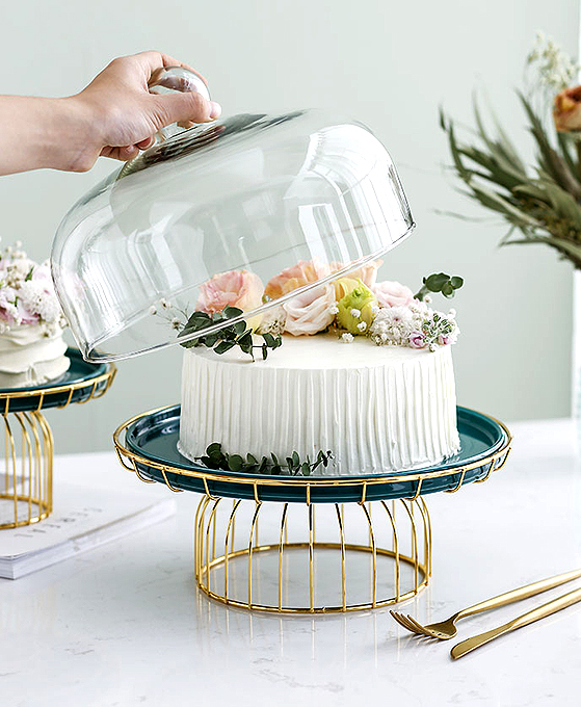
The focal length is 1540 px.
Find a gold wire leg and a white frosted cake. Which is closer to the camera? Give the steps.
Gold wire leg: pixel (309, 547), depth ≈ 132.3 cm
White frosted cake: pixel (320, 375), depth ≈ 116.9 cm
Compare the depths: 116.9 < 132.3
Answer: white frosted cake
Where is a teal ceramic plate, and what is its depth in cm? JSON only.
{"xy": [322, 490], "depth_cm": 112.3}
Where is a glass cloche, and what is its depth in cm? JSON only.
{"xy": [223, 221], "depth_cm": 104.5}
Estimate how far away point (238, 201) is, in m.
1.048
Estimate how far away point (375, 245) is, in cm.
107.8
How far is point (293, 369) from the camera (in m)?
1.171
